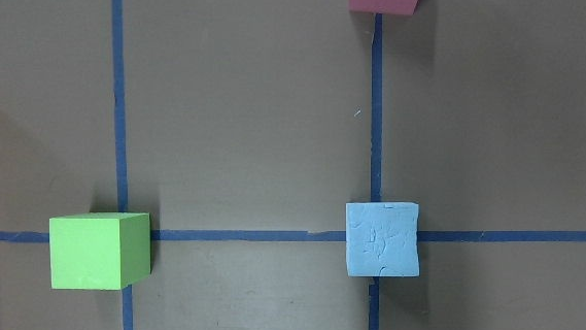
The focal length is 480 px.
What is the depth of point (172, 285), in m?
0.466
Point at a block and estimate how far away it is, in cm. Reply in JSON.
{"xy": [99, 250], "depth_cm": 40.1}
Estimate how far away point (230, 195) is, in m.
0.456
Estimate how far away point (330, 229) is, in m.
0.456
